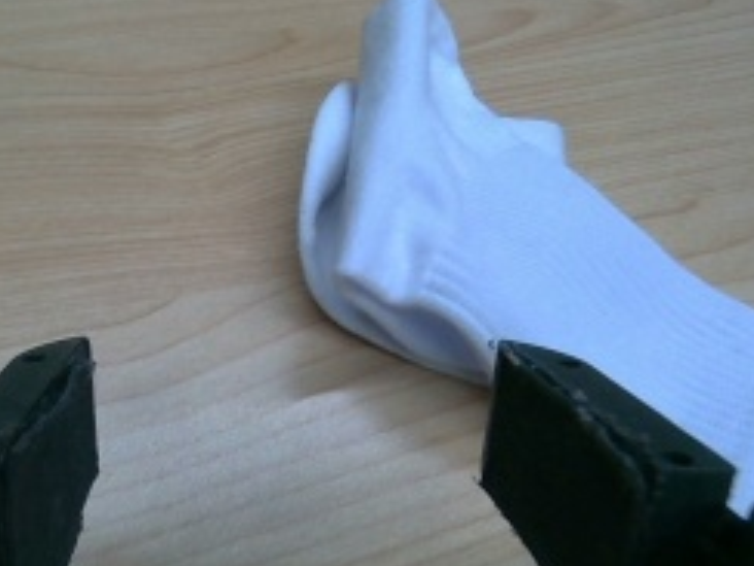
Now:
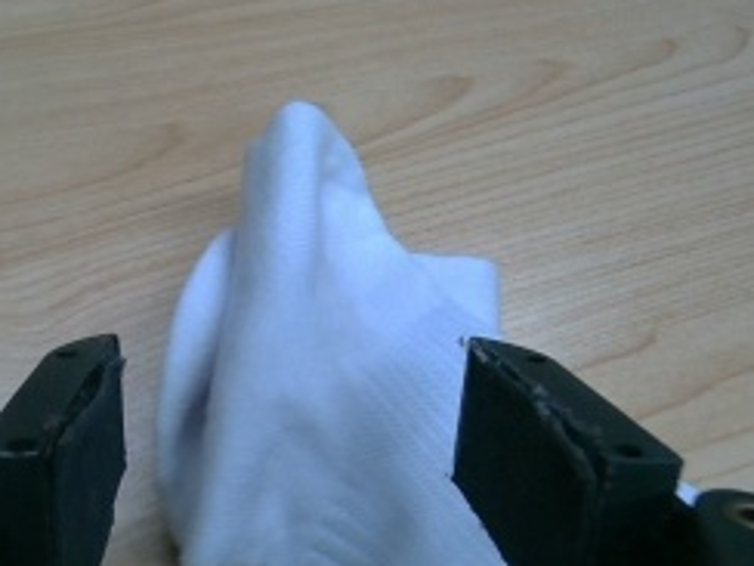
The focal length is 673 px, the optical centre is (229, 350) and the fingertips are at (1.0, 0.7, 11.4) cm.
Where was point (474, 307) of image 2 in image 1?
[547, 150]
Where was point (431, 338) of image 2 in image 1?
[514, 162]
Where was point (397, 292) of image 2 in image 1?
[485, 132]
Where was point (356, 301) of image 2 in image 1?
[454, 128]
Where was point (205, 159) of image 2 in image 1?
[314, 54]
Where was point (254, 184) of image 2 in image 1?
[373, 37]
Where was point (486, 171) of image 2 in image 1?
[550, 78]
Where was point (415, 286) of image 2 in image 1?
[499, 132]
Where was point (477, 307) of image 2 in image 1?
[550, 150]
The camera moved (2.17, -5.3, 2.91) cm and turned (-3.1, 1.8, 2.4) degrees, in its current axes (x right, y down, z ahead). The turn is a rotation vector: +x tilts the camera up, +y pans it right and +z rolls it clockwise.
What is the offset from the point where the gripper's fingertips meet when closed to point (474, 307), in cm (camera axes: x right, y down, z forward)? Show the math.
Same point in image 1: (547, 150)
Lens distortion: small
Without the rotation = (547, 150) rotated by (3.1, -1.8, -2.4) degrees = (518, 100)
Disparity in y = 100 - 307 = -207 px
Pixels from centre = 100 - 350 = -250 px
Depth = (focal length * move down - pixels from centre * move ahead) / disparity = (673 * (-5.3) - (-250) * 2.91) / (-207) = (-3566.9 - (-727.5)) / (-207) = -2839.4 / (-207) = 13.7 cm
Right of the camera = (x - centre x) * depth / focal length = (474 - 229) * 13.7 / 673 = 5.0 cm
Down from the camera = (y - centre y) * depth / focal length = (307 - 350) * 13.7 / 673 = -0.9 cm
Offset = (right, down, depth) - fingertips = (5.0, -0.9, 13.7) - (1.0, 0.7, 11.4) = (4.0, -1.6, 2.3) cm
Between the fingers? no
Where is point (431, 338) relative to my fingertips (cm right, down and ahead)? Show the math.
Same point in image 1: (514, 162)
Lens distortion: small
Without the rotation = (514, 162) rotated by (3.1, -1.8, -2.4) degrees = (485, 113)
Disparity in y = 113 - 338 = -225 px
Pixels from centre = 113 - 350 = -237 px
Depth = (focal length * move down - pixels from centre * move ahead) / disparity = (673 * (-5.3) - (-237) * 2.91) / (-225) = (-3566.9 - (-689.67)) / (-225) = -2877.23 / (-225) = 12.8 cm
Right of the camera = (x - centre x) * depth / focal length = (431 - 229) * 12.8 / 673 = 3.8 cm
Down from the camera = (y - centre y) * depth / focal length = (338 - 350) * 12.8 / 673 = -0.2 cm
Offset = (right, down, depth) - fingertips = (3.8, -0.2, 12.8) - (1.0, 0.7, 11.4) = (2.8, -0.9, 1.4) cm
Between the fingers? no
